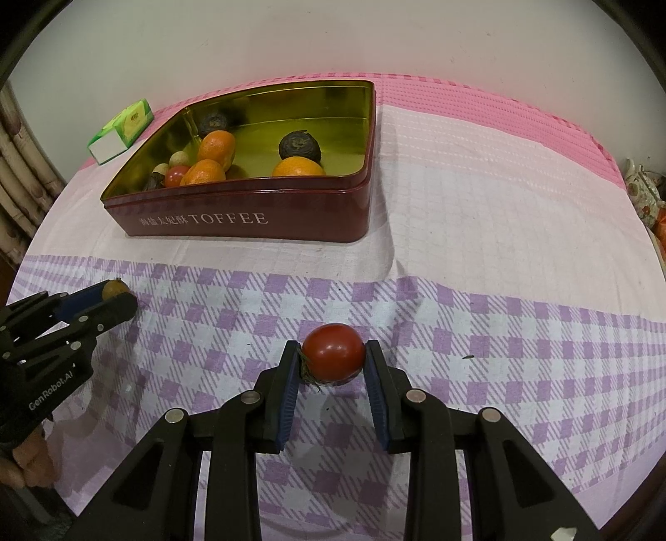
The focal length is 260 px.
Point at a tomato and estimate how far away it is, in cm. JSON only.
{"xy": [334, 353], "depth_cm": 10.7}
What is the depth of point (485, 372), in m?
0.115
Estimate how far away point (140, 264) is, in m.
0.172
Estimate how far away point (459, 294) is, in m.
0.138
